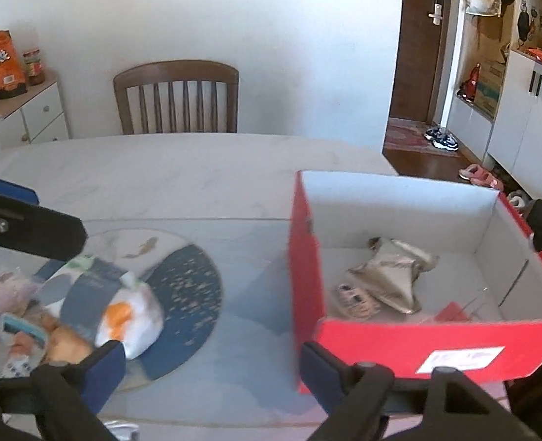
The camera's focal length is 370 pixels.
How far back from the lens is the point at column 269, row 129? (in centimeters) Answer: The camera is 141.9 centimeters from the point at column 269, row 129.
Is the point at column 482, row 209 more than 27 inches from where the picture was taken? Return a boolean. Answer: false
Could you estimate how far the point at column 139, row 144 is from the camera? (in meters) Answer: The camera is 0.693 meters from the point at column 139, row 144.
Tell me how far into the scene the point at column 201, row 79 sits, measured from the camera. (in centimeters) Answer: Roughly 122.4 centimeters.
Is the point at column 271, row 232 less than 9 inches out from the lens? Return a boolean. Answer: false
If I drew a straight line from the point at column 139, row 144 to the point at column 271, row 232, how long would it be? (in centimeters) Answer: They're about 37.4 centimeters apart.
